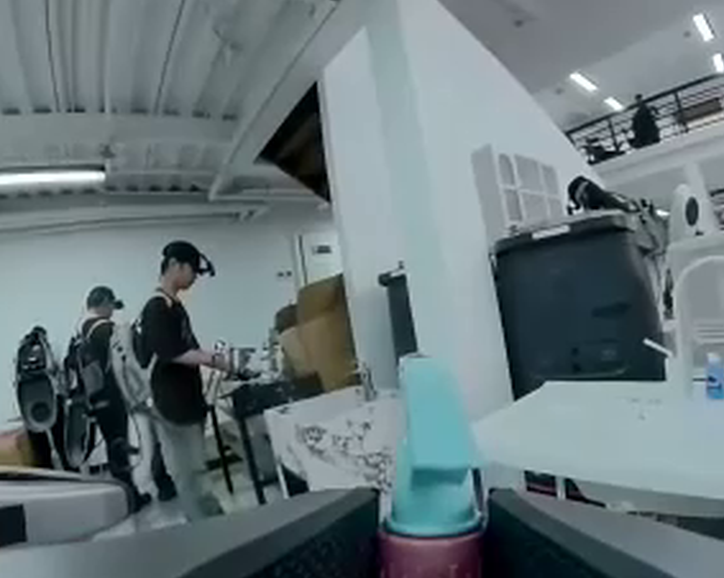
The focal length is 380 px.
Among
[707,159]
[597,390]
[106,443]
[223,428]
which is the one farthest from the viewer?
[707,159]

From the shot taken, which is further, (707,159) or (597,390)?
(707,159)

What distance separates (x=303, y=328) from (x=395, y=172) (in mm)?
1172

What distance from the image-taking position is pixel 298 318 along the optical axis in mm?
2194

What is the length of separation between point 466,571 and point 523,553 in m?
0.02

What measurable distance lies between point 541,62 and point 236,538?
21.305 feet

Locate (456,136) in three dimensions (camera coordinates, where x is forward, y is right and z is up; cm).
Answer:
(135.0, 33.7, 57.1)

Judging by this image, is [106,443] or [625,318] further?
[106,443]

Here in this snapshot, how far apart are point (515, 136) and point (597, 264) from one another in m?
2.38

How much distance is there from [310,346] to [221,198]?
8.660ft

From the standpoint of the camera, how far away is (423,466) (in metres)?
0.09

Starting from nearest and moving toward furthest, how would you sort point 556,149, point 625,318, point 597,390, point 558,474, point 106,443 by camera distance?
point 558,474
point 597,390
point 625,318
point 106,443
point 556,149

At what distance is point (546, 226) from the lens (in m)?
1.18

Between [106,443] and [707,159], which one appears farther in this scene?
[707,159]

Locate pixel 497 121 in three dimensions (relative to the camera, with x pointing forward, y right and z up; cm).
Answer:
(297.8, 110.3, 143.9)

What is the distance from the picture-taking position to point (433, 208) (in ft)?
4.07

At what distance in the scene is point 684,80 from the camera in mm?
4193

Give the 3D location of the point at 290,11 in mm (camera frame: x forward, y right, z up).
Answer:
(1969, -461, 1569)

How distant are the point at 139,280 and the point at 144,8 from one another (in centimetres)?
284.5

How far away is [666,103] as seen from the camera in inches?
175.25

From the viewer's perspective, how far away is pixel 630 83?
4.91 meters

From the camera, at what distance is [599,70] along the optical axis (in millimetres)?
5184

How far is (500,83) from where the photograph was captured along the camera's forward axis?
3132 millimetres
